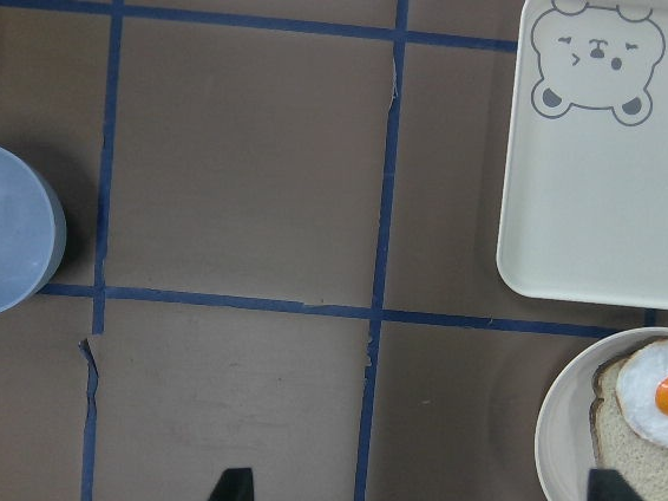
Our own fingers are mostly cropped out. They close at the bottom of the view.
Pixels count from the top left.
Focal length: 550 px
required lateral move for the plate seen at (563, 430) ... Right
